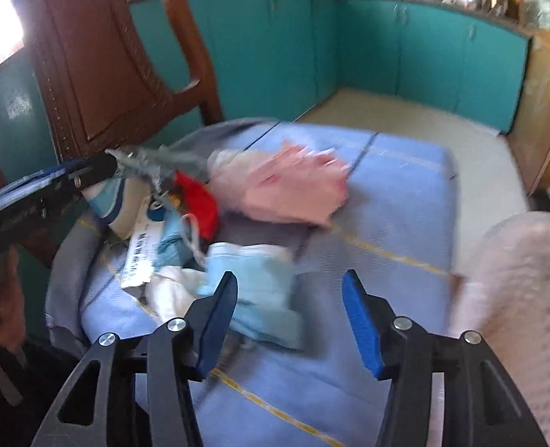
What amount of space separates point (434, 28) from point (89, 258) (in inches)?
69.68

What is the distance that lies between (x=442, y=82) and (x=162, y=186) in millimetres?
1680

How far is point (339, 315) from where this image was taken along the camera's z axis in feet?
0.565

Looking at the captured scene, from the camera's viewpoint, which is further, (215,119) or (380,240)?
(215,119)

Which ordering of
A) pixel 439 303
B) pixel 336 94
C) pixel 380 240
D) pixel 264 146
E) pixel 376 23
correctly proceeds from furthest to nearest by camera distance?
pixel 336 94
pixel 376 23
pixel 264 146
pixel 380 240
pixel 439 303

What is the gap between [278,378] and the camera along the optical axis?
0.147 m

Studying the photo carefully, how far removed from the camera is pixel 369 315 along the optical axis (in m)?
0.079

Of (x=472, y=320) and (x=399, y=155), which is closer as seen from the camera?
(x=472, y=320)

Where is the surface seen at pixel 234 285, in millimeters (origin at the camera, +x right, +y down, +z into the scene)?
(-20, 30, 117)

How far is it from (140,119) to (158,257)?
0.725ft

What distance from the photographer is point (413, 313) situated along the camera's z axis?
160 millimetres

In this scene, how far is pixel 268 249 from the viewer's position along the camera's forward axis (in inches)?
6.91

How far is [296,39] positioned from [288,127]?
933mm

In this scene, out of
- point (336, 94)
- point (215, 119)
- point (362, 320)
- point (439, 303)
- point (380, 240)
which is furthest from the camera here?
point (336, 94)

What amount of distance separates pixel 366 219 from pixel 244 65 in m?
0.834

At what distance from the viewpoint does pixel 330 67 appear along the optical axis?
52.44 inches

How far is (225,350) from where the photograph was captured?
16.7 cm

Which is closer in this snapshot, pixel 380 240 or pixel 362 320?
pixel 362 320

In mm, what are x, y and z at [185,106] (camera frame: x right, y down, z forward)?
(-150, -189, 357)

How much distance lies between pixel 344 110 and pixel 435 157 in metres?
1.247

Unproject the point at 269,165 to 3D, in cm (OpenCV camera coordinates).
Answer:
(-0.4, -4.5, 19.1)

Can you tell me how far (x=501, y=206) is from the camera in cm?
72.8

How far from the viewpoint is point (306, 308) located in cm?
18.1
